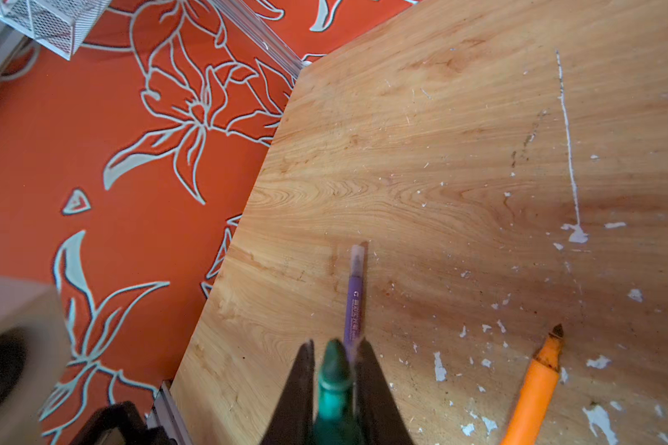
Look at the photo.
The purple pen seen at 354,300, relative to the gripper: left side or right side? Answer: right
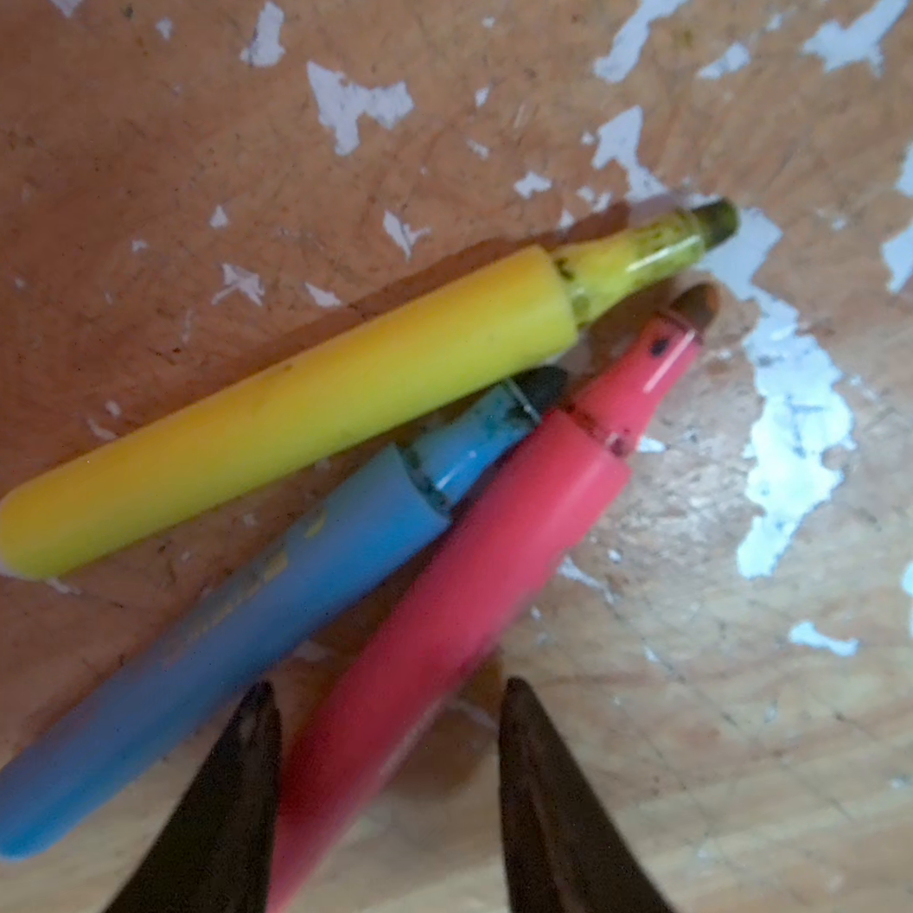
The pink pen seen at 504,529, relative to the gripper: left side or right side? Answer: right
